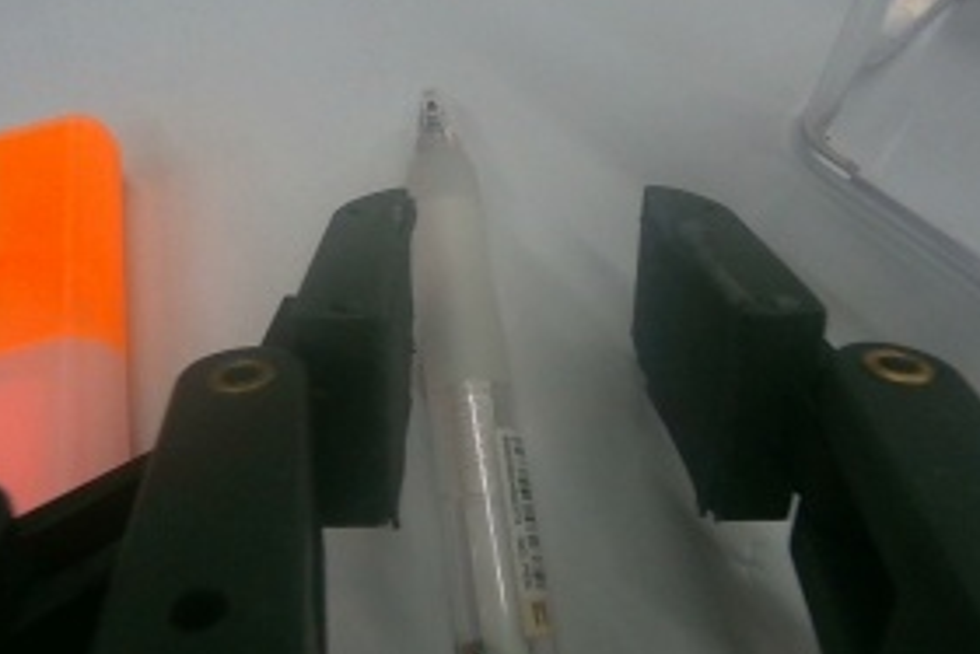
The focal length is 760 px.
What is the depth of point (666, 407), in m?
0.09
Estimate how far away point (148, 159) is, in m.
0.14
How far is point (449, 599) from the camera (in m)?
0.10
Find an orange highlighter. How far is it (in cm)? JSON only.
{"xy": [26, 421], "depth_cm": 9.6}
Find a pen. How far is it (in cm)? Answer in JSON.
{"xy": [502, 592], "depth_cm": 9.7}
